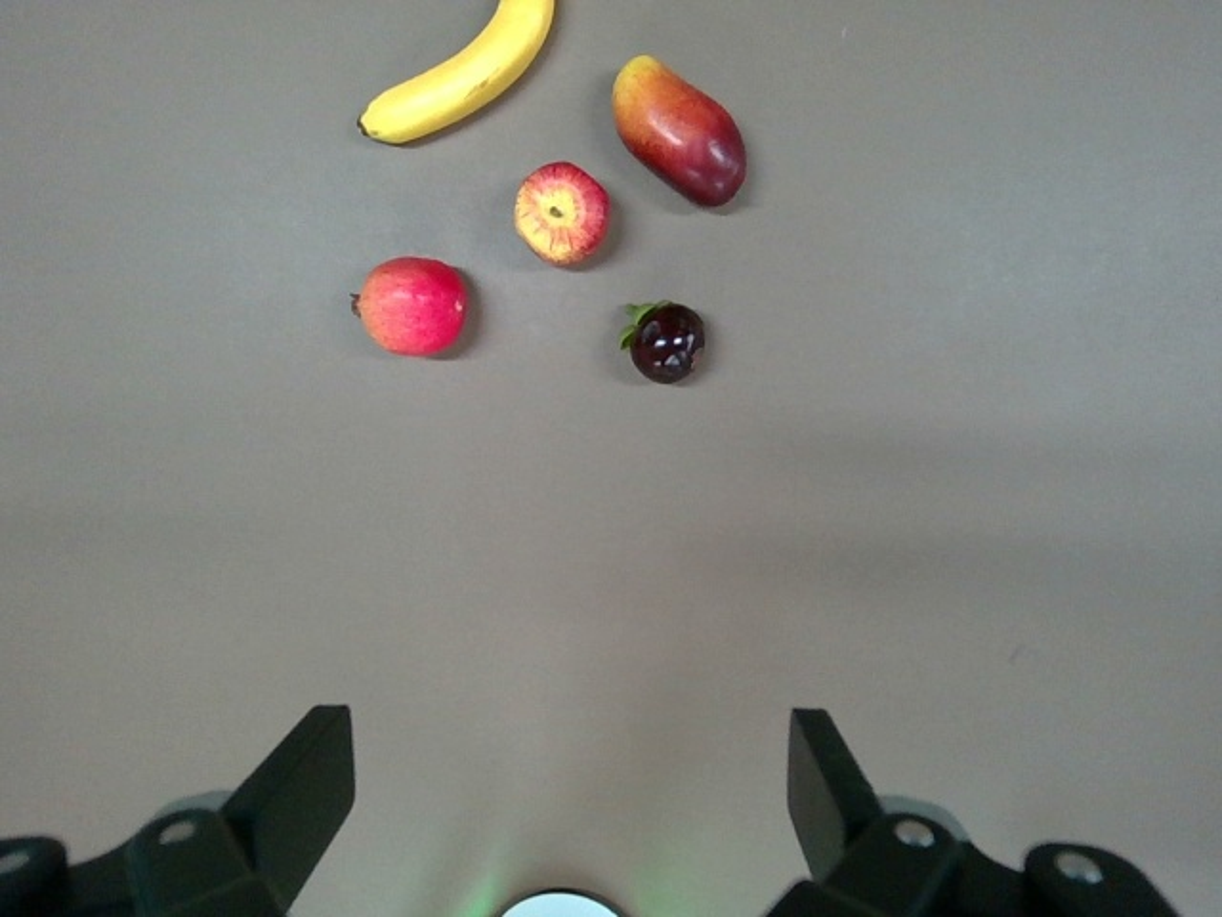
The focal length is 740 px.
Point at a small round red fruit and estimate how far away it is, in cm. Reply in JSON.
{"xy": [409, 304], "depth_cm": 54.2}
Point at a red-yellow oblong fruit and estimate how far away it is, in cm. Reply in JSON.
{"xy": [676, 128], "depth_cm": 52.1}
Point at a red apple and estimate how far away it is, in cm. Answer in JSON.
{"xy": [562, 209], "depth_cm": 52.9}
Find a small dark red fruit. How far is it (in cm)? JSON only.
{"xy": [663, 339], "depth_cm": 55.2}
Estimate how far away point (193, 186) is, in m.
0.597
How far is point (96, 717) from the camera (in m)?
0.689
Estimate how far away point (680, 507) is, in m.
0.628
